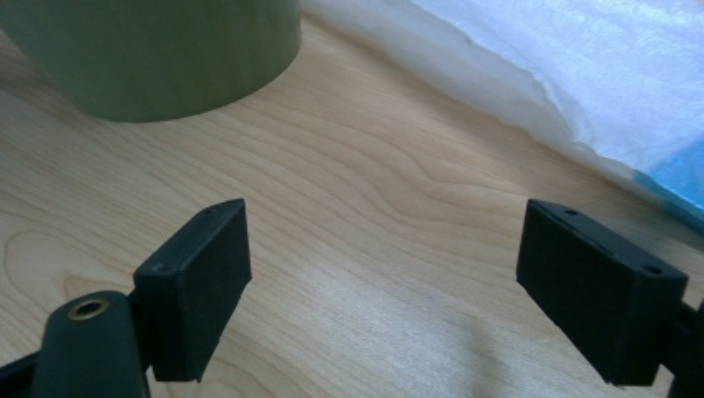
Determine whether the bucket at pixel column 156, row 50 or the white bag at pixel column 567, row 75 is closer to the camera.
The bucket is closest.

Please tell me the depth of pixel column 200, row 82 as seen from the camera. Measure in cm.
About 19.6 centimetres from the camera.

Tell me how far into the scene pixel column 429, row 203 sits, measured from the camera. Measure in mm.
157 millimetres.

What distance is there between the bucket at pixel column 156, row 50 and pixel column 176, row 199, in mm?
That's roughly 75 millimetres.

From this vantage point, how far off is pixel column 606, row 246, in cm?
It's about 7.2 centimetres away.

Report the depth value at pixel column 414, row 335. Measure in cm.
Maybe 12.1 centimetres.

